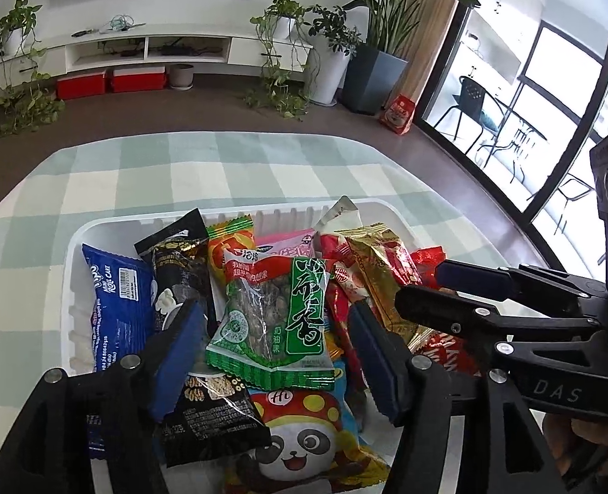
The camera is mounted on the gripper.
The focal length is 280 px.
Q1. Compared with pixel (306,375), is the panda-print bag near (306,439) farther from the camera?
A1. no

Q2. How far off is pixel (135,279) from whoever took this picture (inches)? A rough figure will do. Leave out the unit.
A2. 5

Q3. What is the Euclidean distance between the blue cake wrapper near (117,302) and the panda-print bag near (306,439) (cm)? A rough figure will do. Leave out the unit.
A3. 12

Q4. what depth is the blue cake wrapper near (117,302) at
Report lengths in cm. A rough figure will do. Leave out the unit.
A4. 12

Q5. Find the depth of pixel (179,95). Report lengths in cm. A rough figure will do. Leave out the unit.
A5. 142

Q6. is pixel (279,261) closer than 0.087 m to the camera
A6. no

